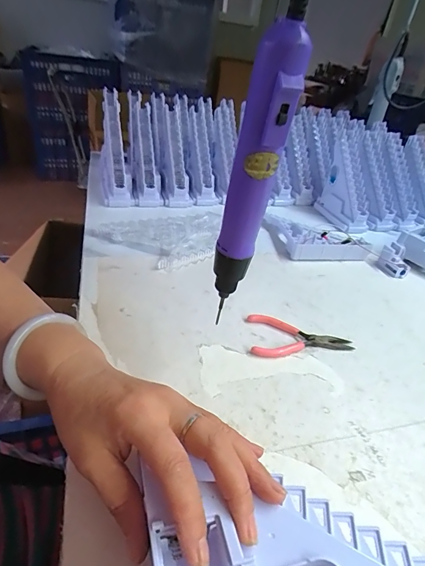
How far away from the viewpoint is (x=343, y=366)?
393 millimetres

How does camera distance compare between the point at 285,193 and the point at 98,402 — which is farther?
the point at 285,193

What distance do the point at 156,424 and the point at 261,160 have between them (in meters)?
0.185

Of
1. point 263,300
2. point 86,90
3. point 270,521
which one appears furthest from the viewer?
point 86,90

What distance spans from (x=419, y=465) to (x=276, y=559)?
0.584 feet

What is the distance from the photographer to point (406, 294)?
0.525m

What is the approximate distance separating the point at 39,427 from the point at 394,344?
578mm

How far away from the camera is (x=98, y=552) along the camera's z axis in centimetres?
23.3

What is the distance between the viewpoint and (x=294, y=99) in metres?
0.226

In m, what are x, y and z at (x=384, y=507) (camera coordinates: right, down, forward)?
(0.128, 0.168, 0.272)

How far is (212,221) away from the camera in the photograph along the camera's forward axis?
61.9 cm

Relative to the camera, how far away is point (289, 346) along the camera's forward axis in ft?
1.315

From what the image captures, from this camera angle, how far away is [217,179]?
2.400 feet

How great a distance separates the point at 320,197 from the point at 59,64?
6.589ft

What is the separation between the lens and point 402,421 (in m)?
0.341

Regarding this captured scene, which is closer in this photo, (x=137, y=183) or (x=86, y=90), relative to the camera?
(x=137, y=183)

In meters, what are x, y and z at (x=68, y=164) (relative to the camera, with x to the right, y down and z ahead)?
(-0.938, -0.771, 2.365)

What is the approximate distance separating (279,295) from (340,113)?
60.9 centimetres

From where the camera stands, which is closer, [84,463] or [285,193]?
[84,463]

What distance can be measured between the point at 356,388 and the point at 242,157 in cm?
25.5

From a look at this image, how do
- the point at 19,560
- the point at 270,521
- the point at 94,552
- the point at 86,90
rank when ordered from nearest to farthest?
the point at 270,521 < the point at 94,552 < the point at 19,560 < the point at 86,90

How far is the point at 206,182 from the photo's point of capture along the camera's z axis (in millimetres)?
709

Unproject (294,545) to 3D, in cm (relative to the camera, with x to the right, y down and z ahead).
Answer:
(4.6, 14.6, 20.2)
